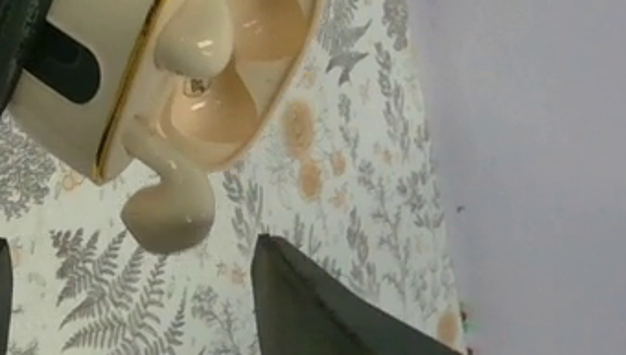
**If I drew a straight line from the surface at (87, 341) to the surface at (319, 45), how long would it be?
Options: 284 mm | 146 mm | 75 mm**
284 mm

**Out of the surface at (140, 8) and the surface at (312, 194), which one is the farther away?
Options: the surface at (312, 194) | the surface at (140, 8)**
the surface at (312, 194)

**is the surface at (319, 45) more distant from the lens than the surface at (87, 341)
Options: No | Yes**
Yes

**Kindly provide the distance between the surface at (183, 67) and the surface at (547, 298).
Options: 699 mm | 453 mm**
699 mm

